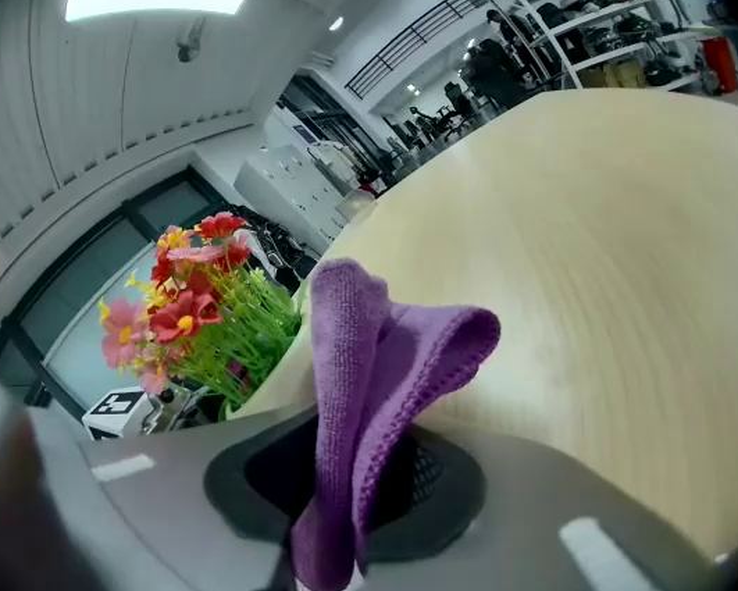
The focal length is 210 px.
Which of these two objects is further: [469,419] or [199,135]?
[199,135]

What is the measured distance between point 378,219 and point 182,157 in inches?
113.24

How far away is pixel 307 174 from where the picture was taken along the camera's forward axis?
93.21 inches

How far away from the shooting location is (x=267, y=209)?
7.093ft

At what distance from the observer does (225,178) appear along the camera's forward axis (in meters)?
2.010

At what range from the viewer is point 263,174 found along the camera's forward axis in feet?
6.186

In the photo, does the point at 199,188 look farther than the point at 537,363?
Yes

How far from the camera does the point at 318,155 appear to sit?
3.042 m

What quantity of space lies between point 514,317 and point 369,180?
14.273ft

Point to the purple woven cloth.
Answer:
[364,394]

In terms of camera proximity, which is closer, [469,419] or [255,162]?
[469,419]

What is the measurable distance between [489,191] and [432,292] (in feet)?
0.675

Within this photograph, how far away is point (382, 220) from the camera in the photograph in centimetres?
59.8

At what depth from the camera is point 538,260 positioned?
15.3 centimetres

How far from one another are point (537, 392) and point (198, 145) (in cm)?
338.9

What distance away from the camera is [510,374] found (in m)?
0.115

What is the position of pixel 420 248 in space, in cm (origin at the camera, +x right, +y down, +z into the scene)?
(8.1, -7.4, 32.4)

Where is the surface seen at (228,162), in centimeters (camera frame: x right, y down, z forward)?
(-173.9, -171.1, 208.4)
